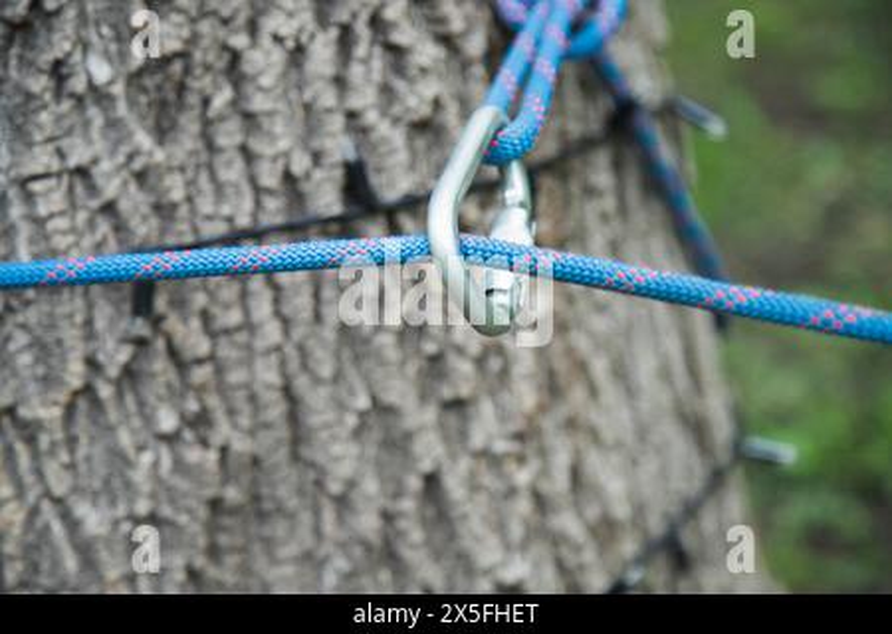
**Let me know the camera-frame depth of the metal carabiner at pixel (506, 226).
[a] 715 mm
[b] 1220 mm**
a

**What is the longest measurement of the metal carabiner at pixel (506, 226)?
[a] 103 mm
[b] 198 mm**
a

